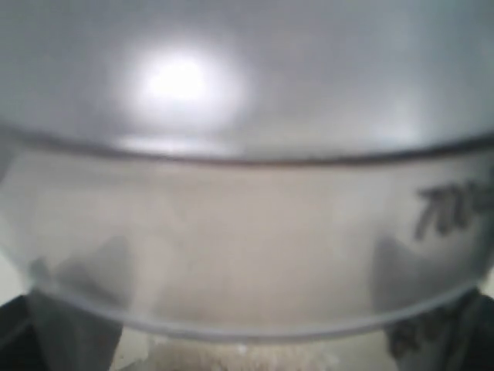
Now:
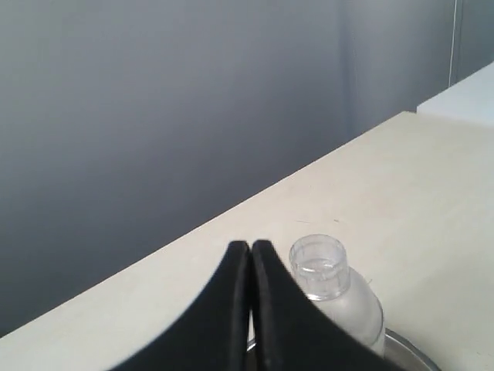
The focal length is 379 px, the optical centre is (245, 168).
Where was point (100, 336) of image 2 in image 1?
out of view
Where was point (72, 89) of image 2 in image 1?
out of view
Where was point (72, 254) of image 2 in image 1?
out of view
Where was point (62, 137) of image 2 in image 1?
out of view
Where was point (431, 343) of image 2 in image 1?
out of view
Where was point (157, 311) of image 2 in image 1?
out of view
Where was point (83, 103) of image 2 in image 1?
out of view
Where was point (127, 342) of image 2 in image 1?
out of view
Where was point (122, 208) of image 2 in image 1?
out of view
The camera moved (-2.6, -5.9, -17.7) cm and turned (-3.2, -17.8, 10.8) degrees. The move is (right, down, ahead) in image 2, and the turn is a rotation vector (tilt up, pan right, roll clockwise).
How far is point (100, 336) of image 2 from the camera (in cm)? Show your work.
In image 1: out of view, so can't triangulate
Depth ≈ 52.9 cm
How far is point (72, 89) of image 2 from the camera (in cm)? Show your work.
In image 1: out of view, so can't triangulate
Depth ≈ 80.9 cm
